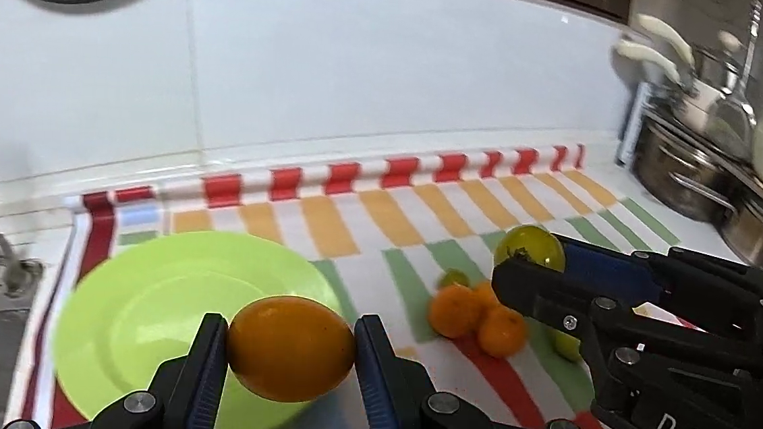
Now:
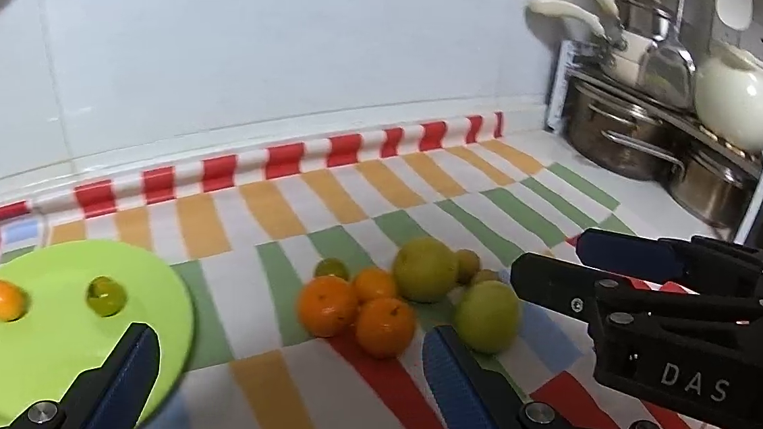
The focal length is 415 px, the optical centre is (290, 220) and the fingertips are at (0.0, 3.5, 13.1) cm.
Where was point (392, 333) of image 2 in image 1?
[509, 339]
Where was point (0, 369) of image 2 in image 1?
[136, 348]
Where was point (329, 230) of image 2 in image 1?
[443, 242]
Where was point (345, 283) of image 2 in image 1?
[470, 292]
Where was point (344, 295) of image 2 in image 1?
[472, 302]
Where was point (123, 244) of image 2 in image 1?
[254, 238]
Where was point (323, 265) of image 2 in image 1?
[448, 274]
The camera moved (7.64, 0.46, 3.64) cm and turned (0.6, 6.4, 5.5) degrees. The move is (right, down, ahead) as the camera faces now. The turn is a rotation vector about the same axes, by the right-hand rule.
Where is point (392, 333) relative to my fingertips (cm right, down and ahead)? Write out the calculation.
In image 1: (509, 339)
Lens distortion: too large to triangulate
Depth ~ 24.7 cm
Right of the camera ~ 6.4 cm
Down from the camera ~ 7.1 cm
Offset = (right, down, depth) - fingertips = (6.4, 7.1, 24.7) - (0.0, 3.5, 13.1) = (6.4, 3.6, 11.6) cm
Is that point where the fingertips would close? no
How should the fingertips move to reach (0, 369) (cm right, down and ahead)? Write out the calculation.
In image 1: (136, 348)
Lens distortion: too large to triangulate
Depth ~ 23.3 cm
Right of the camera ~ -21.1 cm
Down from the camera ~ 10.8 cm
Offset = (right, down, depth) - fingertips = (-21.1, 10.8, 23.3) - (0.0, 3.5, 13.1) = (-21.1, 7.3, 10.2) cm
Is that point where the fingertips would close? no
